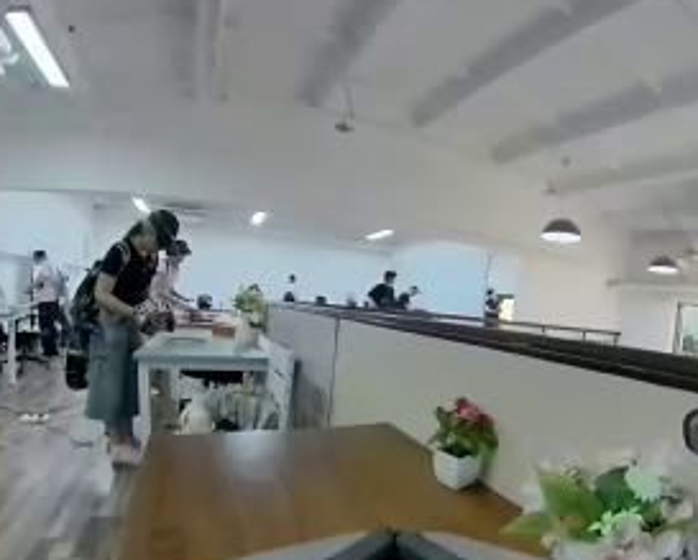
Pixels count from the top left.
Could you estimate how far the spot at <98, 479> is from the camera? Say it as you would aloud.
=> one hundred seventy-eight centimetres
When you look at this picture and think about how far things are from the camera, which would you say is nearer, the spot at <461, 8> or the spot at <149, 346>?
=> the spot at <149, 346>
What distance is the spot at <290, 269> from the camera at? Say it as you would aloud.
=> five hundred twenty-four centimetres
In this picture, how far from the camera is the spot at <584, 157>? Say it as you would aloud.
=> four hundred fifty-eight centimetres
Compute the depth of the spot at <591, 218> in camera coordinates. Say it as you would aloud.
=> five hundred forty-nine centimetres
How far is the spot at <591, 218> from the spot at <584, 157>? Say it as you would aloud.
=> one hundred thirty-four centimetres
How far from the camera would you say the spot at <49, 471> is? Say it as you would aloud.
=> one hundred seventy-six centimetres
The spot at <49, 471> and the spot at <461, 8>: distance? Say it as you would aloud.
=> four hundred fifty-three centimetres
